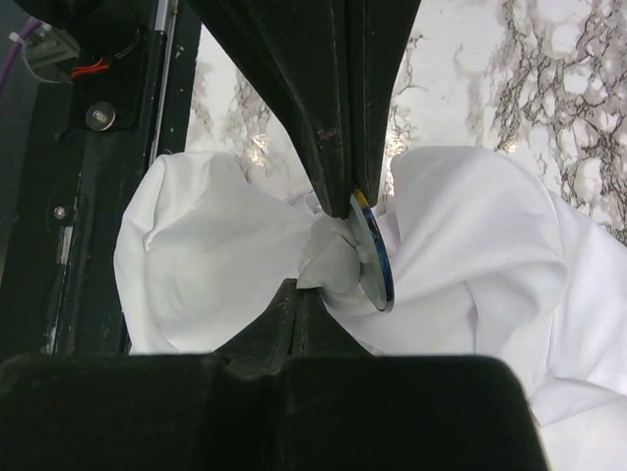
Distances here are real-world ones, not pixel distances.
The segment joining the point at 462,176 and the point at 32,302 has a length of 15.1 inches.
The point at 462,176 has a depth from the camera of 7.6 inches.
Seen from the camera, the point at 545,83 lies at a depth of 13.7 inches.
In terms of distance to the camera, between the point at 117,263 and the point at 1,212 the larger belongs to the point at 1,212.
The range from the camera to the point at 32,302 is 14.0 inches.
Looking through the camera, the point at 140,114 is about 15.0 inches away.
